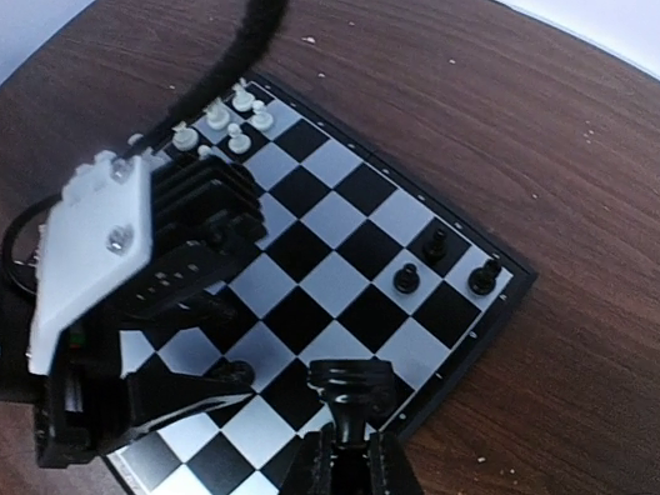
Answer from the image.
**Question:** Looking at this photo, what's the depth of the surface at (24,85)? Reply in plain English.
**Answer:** The surface at (24,85) appears at a camera distance of 40.3cm.

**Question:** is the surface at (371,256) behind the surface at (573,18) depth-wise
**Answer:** no

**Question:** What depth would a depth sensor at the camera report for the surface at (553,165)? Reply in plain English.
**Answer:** The surface at (553,165) appears at a camera distance of 30.4cm.

